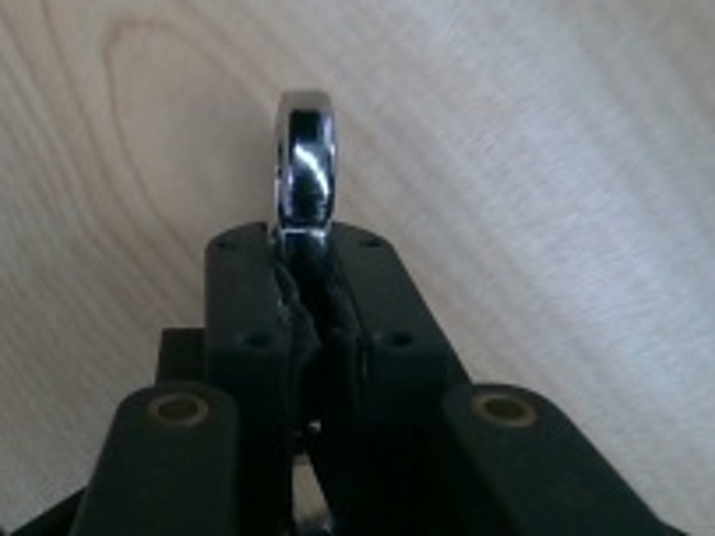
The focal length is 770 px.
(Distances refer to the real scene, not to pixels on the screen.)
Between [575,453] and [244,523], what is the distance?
0.033 m

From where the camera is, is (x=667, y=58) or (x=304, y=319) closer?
(x=304, y=319)

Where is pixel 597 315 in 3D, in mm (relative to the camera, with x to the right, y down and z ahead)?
(36, 7, 126)

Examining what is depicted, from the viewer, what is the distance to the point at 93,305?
11.6 cm

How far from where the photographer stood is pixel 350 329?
0.277ft

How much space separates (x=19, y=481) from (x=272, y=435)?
62mm

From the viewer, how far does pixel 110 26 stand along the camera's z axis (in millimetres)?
113

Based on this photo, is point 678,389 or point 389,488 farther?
point 678,389

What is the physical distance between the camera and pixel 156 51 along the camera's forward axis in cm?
11.4

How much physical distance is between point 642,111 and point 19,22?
0.317 ft

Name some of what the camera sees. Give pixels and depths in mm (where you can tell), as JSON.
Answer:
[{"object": "shiny metal ring", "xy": [304, 156]}, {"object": "wooden table", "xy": [628, 51], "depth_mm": 123}]

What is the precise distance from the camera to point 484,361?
0.124 meters

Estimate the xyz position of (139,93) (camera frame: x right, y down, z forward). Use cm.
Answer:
(-3.4, -2.7, 11.4)

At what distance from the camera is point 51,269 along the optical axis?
11.5 cm

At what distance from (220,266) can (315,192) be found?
0.048 ft

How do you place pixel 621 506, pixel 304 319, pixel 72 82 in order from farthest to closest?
1. pixel 72 82
2. pixel 304 319
3. pixel 621 506

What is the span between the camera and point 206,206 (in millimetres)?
117

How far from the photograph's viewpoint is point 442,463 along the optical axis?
74 millimetres
